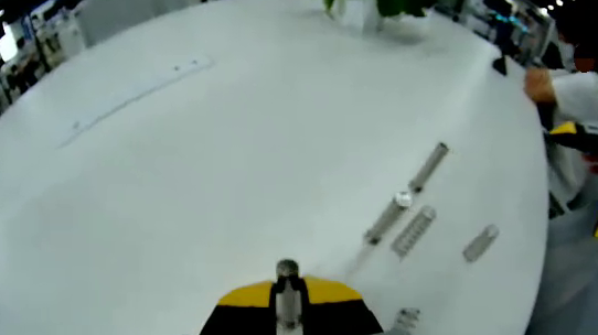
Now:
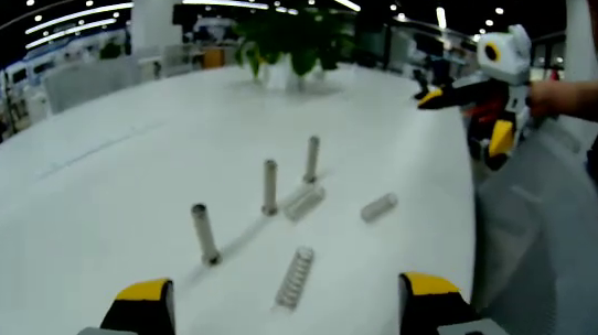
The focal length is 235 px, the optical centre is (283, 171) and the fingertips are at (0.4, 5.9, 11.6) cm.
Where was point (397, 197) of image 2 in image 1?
[497, 228]
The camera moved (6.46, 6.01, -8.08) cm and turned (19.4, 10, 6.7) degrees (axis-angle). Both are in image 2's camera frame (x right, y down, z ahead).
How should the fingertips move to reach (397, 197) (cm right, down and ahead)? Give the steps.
Same point in image 1: (497, 228)
Lens distortion: large, but it mostly cancels out here
Corrected for the turn = (497, 228) rotated by (-19.4, -10, -6.7) degrees = (461, 283)
Parallax in y = 283 - 197 = 86 px
Pixels from centre = 283 - 171 = 112 px
Depth = (focal length * move down - pixels from centre * move ahead) / parallax = (235 * 6.01 - 112 * (-8.08)) / 86 = (1412.35 - (-904.96)) / 86 = 2317.31 / 86 = 26.9 cm
Right of the camera ~ 14.3 cm
Down from the camera ~ 3.3 cm
Offset = (right, down, depth) - fingertips = (14.3, 3.3, 26.9) - (0.4, 5.9, 11.6) = (13.9, -2.6, 15.3) cm
Is that point where the fingertips would close? no
